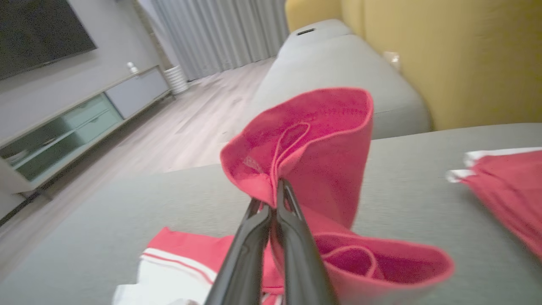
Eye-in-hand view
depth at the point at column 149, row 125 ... 93 in
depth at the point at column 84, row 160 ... 81 in
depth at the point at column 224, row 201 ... 14 in
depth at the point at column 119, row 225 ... 15 in
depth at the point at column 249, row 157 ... 6 in
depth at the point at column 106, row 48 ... 96 in
